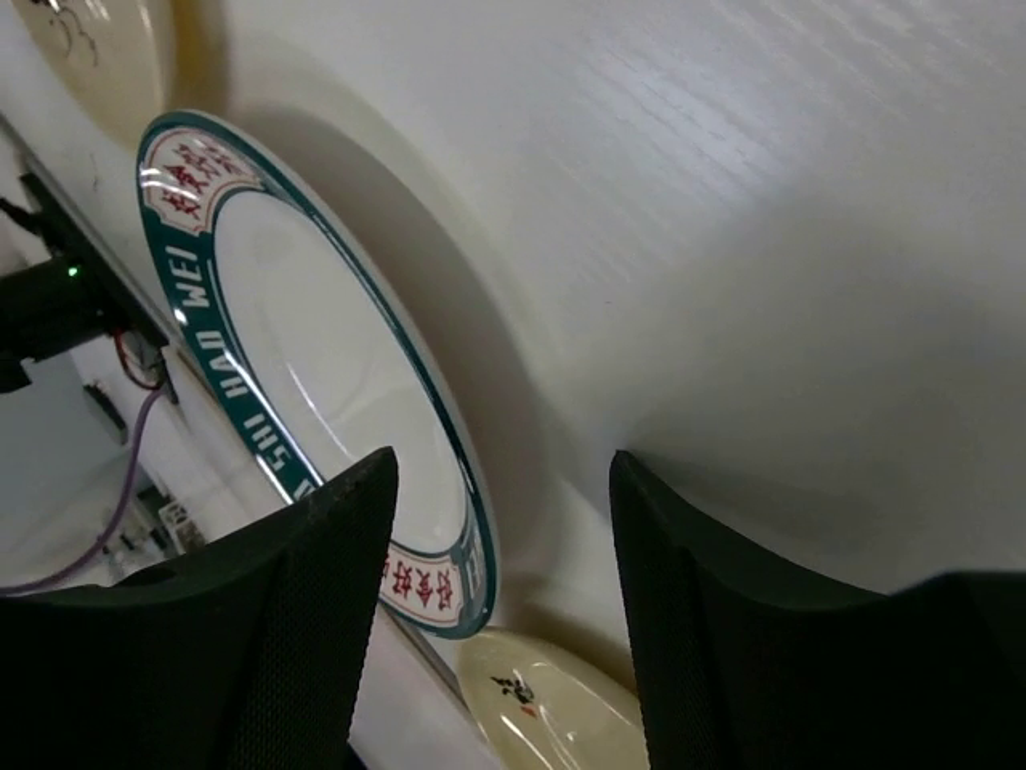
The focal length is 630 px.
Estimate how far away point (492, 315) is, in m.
0.15
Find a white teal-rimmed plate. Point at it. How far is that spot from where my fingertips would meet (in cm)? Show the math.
Where the fingertips would meet: pixel (502, 461), depth ≈ 14.9 cm
White teal-rimmed plate: pixel (323, 376), depth ≈ 24.3 cm
Ahead = object depth − fingertip depth = 24.3 − 14.9 = 9.4 cm
Right of the fingertips ≈ -7.3 cm
Down from the fingertips ≈ -2.1 cm
Distance = √(ahead² + right² + down²) = √(9.4² + (-7.3)² + (-2.1)²) = 12.1 cm
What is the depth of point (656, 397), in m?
0.13
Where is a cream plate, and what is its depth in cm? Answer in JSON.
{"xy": [550, 713], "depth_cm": 24.8}
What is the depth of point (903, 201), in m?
0.08
